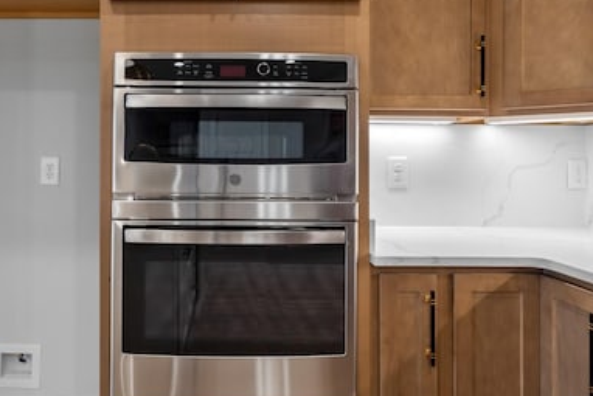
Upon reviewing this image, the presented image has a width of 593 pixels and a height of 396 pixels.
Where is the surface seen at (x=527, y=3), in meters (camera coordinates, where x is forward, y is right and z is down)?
(1.95, 0.76, -0.65)

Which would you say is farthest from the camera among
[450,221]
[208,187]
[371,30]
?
[450,221]

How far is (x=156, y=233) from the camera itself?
1642mm

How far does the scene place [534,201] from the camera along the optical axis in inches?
94.1

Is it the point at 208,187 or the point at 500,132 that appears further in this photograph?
the point at 500,132

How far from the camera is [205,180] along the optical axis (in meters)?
1.64

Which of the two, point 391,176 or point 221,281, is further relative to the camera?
point 391,176

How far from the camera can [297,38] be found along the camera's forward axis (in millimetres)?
1668

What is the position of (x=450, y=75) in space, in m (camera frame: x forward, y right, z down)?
(2.08, 0.54, -0.44)

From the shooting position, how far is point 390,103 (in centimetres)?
207

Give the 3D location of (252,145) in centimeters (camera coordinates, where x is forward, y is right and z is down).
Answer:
(166, -13, -15)

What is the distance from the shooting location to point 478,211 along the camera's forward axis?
240cm

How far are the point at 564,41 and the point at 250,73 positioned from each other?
3.39 ft

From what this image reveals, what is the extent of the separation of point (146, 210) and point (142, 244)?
0.32ft

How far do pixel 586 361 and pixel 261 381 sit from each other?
87 centimetres

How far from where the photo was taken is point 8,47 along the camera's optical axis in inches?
87.7

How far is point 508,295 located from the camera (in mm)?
1827

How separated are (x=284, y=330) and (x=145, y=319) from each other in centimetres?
40

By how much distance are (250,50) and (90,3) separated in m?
0.85

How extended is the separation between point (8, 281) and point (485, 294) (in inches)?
71.2

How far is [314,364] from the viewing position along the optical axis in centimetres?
174

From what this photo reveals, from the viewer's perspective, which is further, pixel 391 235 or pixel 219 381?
pixel 391 235

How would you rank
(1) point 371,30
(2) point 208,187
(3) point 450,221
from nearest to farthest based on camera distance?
(2) point 208,187, (1) point 371,30, (3) point 450,221
